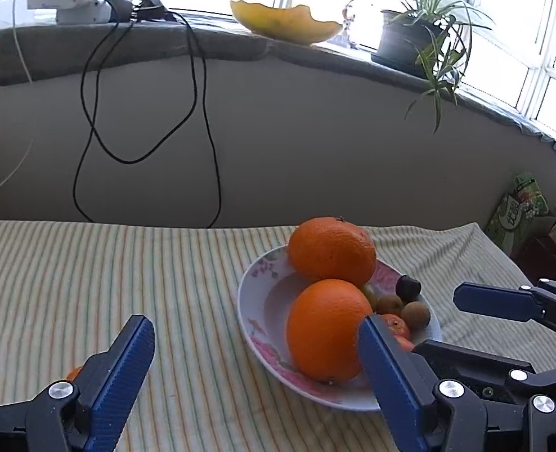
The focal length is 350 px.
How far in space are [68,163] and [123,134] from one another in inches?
3.93

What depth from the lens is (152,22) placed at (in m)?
0.426

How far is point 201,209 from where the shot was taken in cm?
57.3

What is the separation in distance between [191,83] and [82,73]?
0.508ft

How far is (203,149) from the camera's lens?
1.681 feet

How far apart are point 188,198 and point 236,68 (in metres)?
0.222

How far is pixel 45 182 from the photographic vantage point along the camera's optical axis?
0.449m

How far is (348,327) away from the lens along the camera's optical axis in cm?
21.4

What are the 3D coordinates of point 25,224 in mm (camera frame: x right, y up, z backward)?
(-268, 3, -297)

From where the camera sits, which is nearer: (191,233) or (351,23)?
(191,233)

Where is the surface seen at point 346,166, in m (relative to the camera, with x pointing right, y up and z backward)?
(0.125, 0.106, -0.610)

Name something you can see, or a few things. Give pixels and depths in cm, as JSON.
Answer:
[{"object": "green packet", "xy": [519, 207], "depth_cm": 75.1}, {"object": "plate", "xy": [258, 305], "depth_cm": 26.8}]

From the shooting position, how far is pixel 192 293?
11.38 inches

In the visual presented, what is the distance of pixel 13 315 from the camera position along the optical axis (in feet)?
0.696

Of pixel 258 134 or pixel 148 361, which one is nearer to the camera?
pixel 148 361

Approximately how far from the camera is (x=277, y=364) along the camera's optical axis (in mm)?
222

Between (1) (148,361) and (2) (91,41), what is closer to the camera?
(1) (148,361)
